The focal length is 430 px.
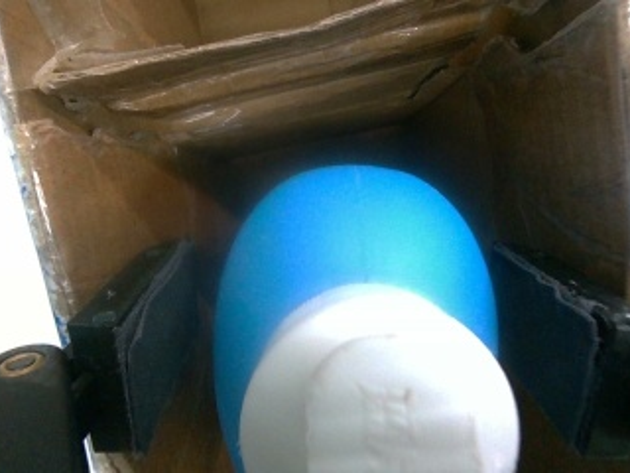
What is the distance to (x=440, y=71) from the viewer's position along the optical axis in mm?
123

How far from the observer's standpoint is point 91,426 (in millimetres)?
64

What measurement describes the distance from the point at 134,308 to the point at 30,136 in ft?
0.119

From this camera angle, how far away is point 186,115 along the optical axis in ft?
0.401

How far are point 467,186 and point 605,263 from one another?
0.221 feet

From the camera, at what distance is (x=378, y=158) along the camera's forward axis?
216 millimetres

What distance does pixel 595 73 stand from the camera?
0.075 metres

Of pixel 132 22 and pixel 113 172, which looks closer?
pixel 113 172

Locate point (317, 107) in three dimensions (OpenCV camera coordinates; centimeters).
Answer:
(0.1, -4.3, 14.3)

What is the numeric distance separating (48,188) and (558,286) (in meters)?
0.089

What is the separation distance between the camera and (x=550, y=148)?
91mm

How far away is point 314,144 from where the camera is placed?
0.213m

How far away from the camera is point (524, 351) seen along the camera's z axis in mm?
82

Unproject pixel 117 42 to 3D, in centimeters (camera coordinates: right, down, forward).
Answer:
(-4.8, -4.7, 10.1)

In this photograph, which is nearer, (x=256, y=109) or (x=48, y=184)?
(x=48, y=184)

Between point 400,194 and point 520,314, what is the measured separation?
0.035 meters

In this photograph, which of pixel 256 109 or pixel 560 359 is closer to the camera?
pixel 560 359
